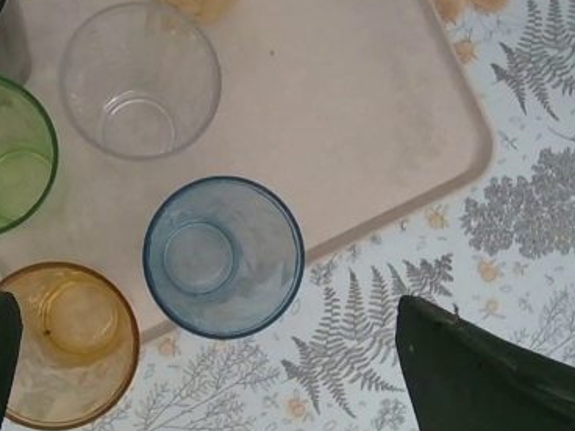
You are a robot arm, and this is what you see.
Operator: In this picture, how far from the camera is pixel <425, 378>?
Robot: 13.3 cm, roughly.
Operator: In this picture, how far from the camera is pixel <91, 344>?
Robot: 41.8 cm, roughly.
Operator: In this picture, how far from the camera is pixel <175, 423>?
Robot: 43.6 cm, roughly.
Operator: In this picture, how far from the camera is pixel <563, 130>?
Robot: 52.8 cm, roughly.
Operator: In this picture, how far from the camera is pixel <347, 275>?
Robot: 47.6 cm, roughly.
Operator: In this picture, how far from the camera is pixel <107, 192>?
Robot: 43.2 cm, roughly.
